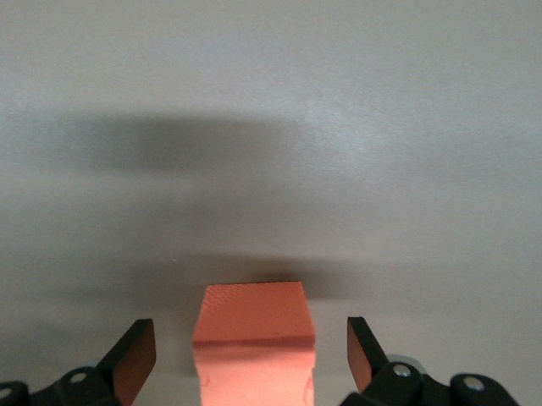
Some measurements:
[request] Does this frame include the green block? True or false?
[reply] False.
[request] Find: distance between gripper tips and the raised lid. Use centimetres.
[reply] Not found.
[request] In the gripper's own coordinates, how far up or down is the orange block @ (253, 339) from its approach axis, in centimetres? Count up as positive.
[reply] -0.2
